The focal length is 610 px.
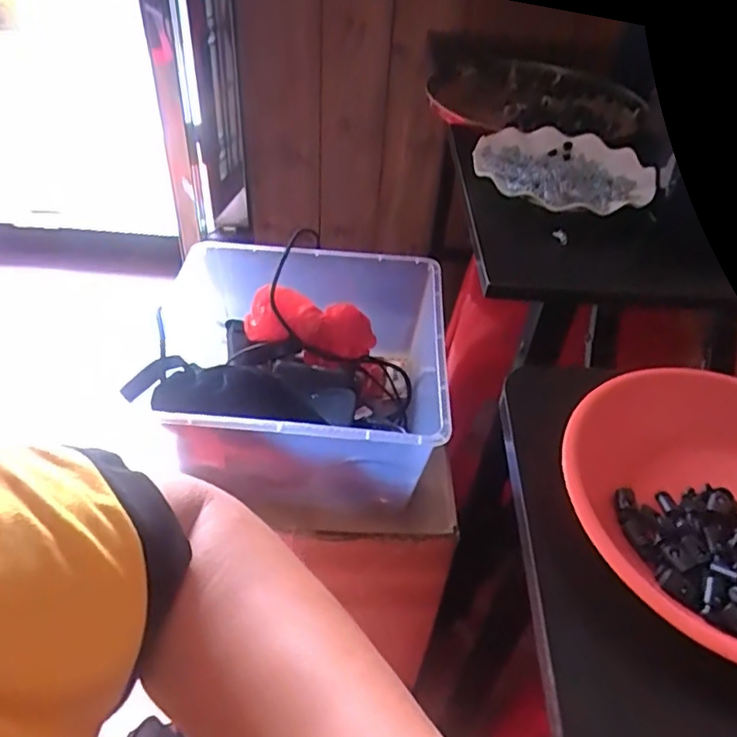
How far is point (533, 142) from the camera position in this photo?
692 millimetres

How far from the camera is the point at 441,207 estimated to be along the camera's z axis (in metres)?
1.29

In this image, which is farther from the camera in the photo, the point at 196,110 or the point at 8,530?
the point at 196,110

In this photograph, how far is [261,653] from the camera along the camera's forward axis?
0.23 meters

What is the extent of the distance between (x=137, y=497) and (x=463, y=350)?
711 millimetres

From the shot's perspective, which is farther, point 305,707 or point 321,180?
point 321,180

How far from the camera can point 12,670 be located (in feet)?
0.60

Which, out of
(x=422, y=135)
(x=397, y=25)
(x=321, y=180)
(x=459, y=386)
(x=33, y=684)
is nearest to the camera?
(x=33, y=684)

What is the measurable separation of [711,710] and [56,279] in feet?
6.55

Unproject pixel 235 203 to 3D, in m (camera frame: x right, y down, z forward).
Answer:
(-0.417, -0.517, 1.916)

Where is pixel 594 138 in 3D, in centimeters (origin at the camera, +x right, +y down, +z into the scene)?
(25.4, -25.8, 68.6)

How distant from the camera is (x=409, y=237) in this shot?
5.440ft

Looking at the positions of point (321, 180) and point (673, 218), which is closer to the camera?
point (673, 218)

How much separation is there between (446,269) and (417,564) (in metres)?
0.94

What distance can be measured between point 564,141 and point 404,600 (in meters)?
0.55

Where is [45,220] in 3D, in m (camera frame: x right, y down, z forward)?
(-1.030, -0.472, 1.944)

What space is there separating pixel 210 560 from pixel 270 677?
0.186 ft

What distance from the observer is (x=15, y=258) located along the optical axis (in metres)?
1.81

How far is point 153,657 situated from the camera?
261 mm

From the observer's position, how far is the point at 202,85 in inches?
61.29

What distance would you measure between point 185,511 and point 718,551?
10.46 inches

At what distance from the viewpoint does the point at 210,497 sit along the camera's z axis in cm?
29.4

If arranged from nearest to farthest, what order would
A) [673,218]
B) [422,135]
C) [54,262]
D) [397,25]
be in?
[673,218] < [397,25] < [422,135] < [54,262]
